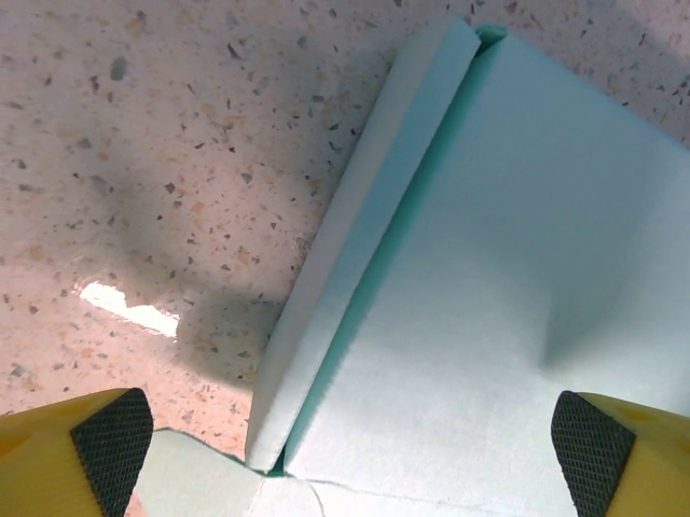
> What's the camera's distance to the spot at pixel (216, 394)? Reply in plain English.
Roughly 13.5 cm.
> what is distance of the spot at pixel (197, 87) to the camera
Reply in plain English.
It's roughly 10.2 cm from the lens.
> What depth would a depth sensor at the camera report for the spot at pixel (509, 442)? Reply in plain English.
The spot at pixel (509, 442) sits about 10.9 cm away.
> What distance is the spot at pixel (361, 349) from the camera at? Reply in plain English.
Close to 9.2 cm.
